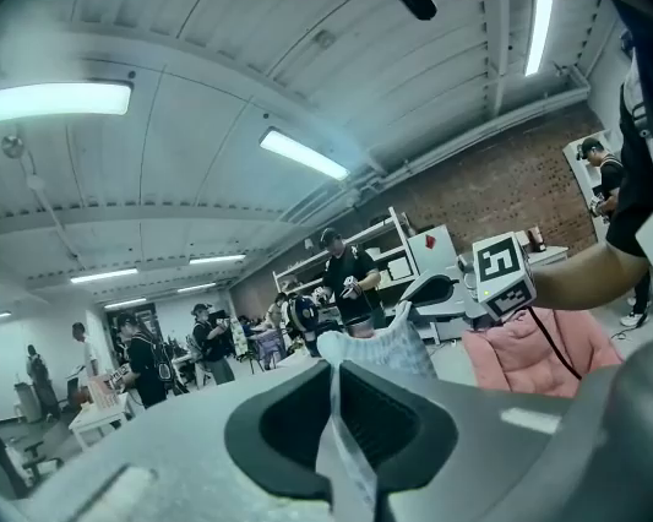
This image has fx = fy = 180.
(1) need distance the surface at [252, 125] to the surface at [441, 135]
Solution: around 2.71 m
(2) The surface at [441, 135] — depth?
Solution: around 2.31 m
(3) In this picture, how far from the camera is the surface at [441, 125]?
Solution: around 2.09 m
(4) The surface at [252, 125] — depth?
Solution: around 1.49 m
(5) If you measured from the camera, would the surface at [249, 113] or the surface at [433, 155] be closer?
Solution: the surface at [249, 113]
